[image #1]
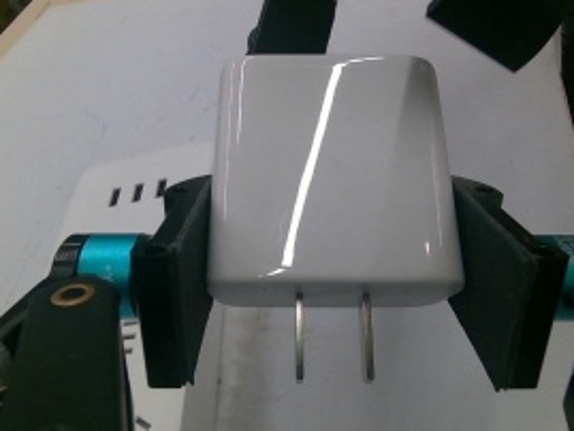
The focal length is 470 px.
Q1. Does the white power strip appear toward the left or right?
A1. Left

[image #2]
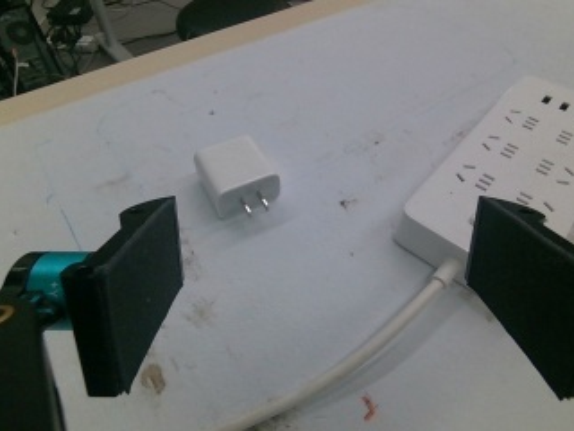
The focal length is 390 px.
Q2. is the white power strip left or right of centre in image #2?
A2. Right

